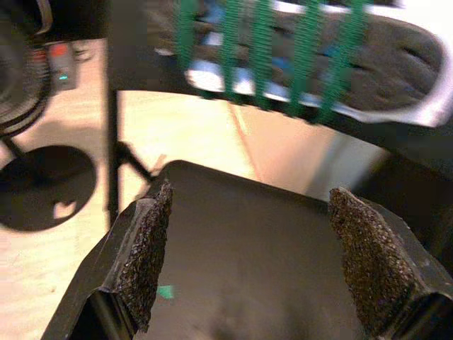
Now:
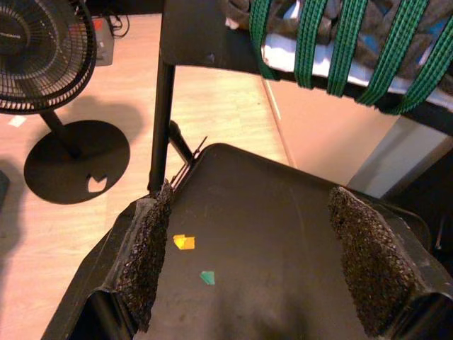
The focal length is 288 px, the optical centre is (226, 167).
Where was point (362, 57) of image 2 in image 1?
[276, 77]
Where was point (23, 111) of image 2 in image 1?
out of view
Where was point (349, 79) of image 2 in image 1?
[270, 96]
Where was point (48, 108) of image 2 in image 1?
[9, 134]
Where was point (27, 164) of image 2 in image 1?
out of view
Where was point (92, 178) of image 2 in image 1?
[59, 204]
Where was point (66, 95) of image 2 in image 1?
[26, 121]
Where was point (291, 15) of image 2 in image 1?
[213, 43]
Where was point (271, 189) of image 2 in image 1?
[227, 201]
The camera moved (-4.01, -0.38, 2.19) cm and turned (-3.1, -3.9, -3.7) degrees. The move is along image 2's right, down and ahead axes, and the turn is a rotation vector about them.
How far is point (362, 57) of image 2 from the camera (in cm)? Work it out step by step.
Same point in image 1: (276, 77)
Lens distortion: small
Without the rotation = (276, 77) rotated by (3.1, 3.9, 3.7) degrees = (304, 62)
Parallax in x = 304 - 362 = -58 px
Pixels from centre = 304 - 226 = 78 px
Depth = (focal length · move right - pixels from centre · move ahead) / parallax = (288 · (-4.01) - 78 · 2.19) / (-58) = (-1154.88 - 170.82) / (-58) = -1325.7 / (-58) = 22.9 cm
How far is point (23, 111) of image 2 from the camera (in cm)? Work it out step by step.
Same point in image 1: out of view, so can't triangulate
Depth ≈ 66.5 cm
